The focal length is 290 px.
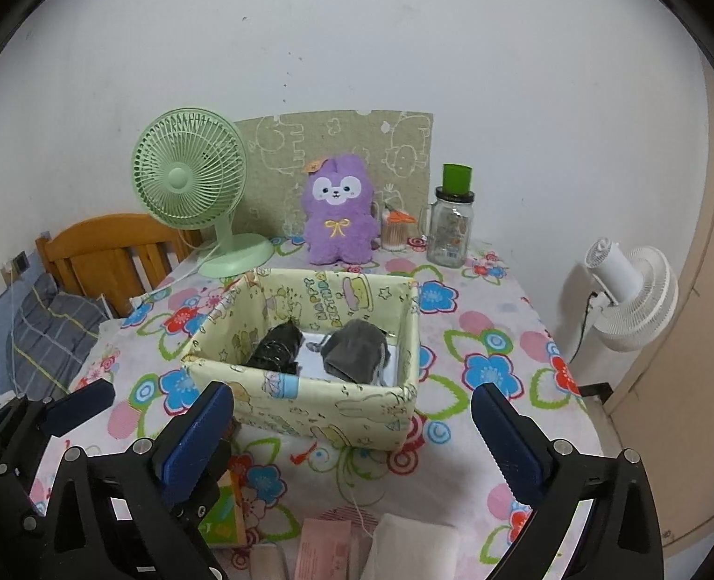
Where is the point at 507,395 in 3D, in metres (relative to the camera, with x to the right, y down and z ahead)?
(0.172, 0.118, 0.279)

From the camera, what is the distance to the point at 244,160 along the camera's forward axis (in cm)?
39.1

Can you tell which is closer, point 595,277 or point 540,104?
point 540,104

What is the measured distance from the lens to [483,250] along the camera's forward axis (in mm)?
585

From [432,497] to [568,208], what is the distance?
703 mm

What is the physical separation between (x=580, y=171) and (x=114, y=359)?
39.94 inches

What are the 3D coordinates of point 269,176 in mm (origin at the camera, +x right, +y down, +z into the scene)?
(-191, -252, 582)

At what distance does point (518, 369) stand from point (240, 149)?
497 mm

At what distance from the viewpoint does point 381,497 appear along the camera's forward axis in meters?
0.20

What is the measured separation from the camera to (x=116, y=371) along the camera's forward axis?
0.30 meters

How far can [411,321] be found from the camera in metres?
0.25

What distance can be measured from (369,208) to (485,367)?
34.7 centimetres

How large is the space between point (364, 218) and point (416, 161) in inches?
7.11

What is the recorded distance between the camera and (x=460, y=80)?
441mm

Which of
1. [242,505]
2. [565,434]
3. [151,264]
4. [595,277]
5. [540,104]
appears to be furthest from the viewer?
[151,264]

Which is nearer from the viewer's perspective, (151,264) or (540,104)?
(540,104)

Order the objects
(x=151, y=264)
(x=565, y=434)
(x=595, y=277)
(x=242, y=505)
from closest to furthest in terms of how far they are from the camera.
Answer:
1. (x=242, y=505)
2. (x=565, y=434)
3. (x=595, y=277)
4. (x=151, y=264)

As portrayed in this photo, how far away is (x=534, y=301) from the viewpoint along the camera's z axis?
2.317 feet

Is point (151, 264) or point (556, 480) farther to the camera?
point (151, 264)

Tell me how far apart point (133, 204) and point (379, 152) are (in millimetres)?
678

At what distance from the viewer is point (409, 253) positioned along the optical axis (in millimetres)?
570

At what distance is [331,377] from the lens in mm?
304

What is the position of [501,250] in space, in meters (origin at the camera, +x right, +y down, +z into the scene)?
(0.353, -0.100, 0.636)
